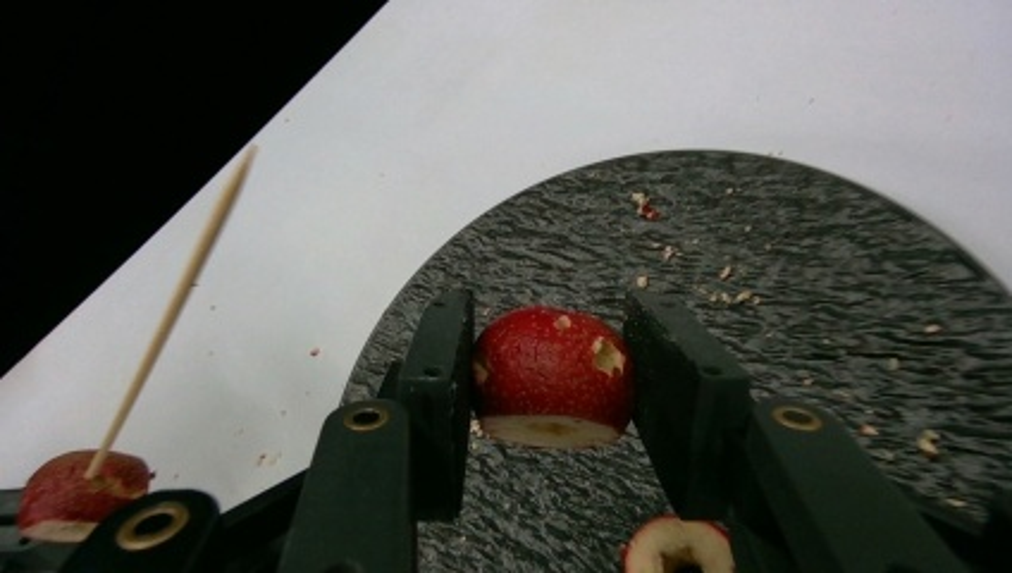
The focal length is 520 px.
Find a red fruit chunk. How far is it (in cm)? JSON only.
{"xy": [552, 366], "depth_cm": 8.5}
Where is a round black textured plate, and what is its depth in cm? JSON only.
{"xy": [855, 311], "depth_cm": 14.6}
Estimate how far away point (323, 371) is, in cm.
24.9
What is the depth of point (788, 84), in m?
0.221
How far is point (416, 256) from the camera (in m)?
0.266
